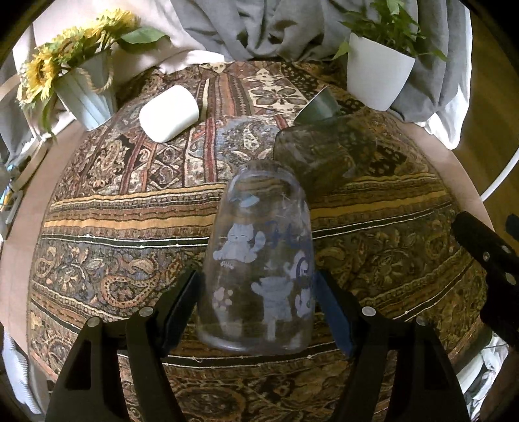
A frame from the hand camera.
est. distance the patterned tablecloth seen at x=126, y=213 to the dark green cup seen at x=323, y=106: 26.6 cm
